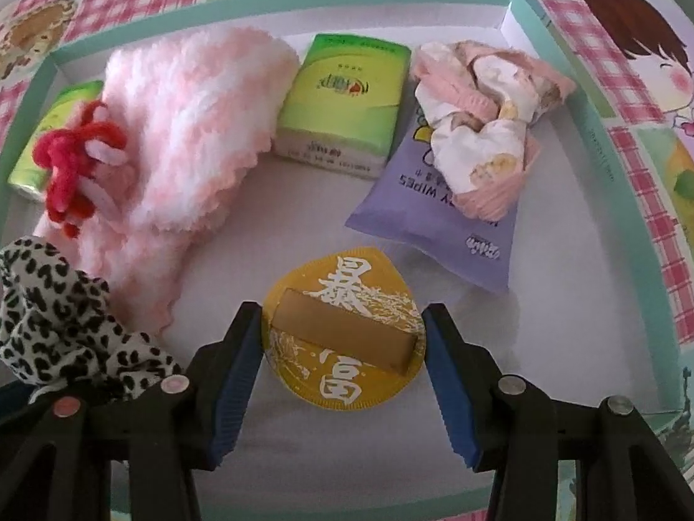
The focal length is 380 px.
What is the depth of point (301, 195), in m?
0.155
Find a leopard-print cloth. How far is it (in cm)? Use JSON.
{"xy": [57, 335], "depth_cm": 9.3}
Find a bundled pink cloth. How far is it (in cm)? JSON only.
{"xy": [199, 101], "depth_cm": 11.2}
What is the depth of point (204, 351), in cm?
9.3
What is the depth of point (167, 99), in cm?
11.8
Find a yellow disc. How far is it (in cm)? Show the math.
Location: (361, 281)
Endpoints: (269, 362), (415, 304)
Size in the image = √((415 - 269)² + (362 - 304)²) = 157 px
Real size ≈ 4.8 cm
Distance from the camera = focal length × real size / size in the image = 380 × 4.8 / 157 = 11.6 cm
